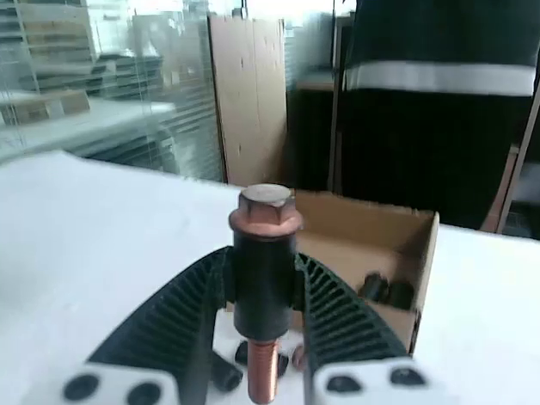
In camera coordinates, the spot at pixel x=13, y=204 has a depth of 54 centimeters.
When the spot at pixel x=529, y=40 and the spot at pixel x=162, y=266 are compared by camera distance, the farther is the spot at pixel x=529, y=40.
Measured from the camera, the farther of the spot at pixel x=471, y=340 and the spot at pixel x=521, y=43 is the spot at pixel x=521, y=43.
